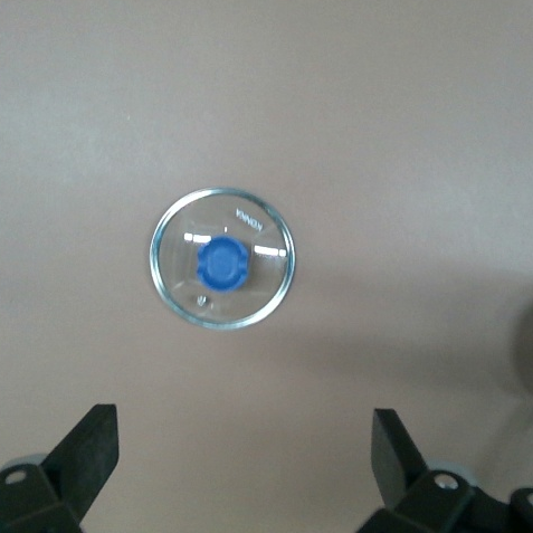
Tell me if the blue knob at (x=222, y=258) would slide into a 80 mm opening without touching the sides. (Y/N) Y
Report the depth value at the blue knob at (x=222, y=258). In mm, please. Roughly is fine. 469 mm
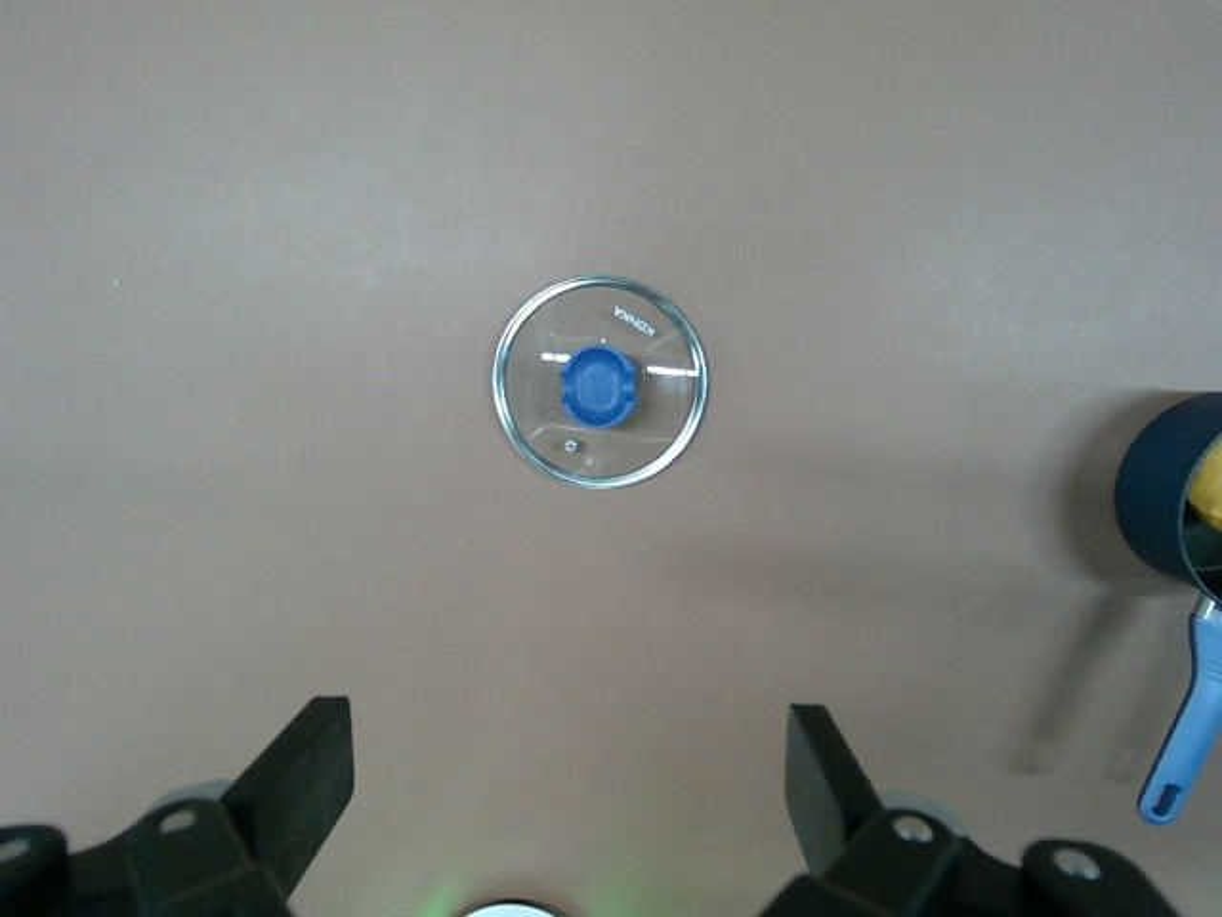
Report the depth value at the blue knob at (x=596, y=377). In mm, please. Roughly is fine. 547 mm
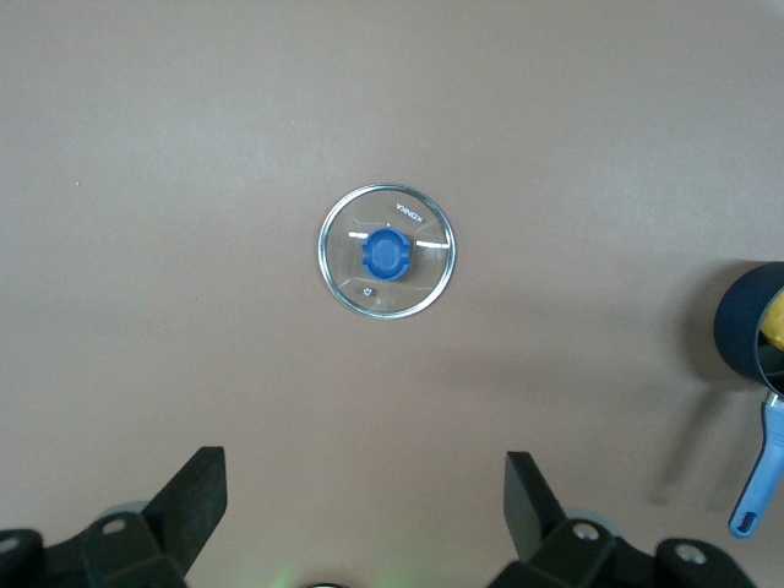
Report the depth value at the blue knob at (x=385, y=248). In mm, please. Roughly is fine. 549 mm
